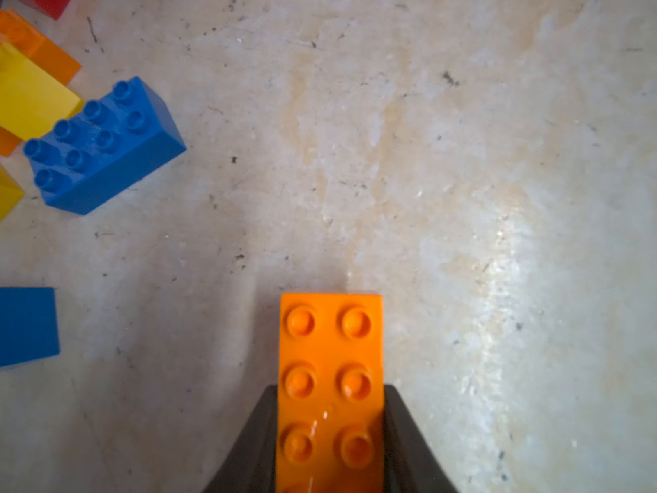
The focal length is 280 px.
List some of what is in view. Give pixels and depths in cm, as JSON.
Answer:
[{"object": "orange brick", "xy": [330, 376], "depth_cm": 8.2}]

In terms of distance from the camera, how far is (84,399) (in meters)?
0.131

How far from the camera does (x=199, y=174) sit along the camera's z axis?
140 millimetres

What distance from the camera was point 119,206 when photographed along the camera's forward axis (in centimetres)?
14.2

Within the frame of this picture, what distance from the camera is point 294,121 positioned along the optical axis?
5.52 inches

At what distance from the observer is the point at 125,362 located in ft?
0.431

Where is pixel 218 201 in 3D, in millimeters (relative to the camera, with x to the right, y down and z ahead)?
(-55, -21, 138)

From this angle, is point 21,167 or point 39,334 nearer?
point 39,334

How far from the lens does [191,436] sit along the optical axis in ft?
0.409

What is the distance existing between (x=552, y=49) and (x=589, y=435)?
0.164 metres

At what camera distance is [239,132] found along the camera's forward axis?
0.142m

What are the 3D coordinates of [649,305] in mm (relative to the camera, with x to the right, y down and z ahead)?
(136, 23, 117)

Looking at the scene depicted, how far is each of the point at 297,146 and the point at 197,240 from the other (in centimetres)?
6.6

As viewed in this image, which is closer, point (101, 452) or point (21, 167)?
point (101, 452)

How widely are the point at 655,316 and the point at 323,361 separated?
0.468ft

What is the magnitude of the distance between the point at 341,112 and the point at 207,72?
76mm

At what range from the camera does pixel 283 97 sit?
5.60 inches
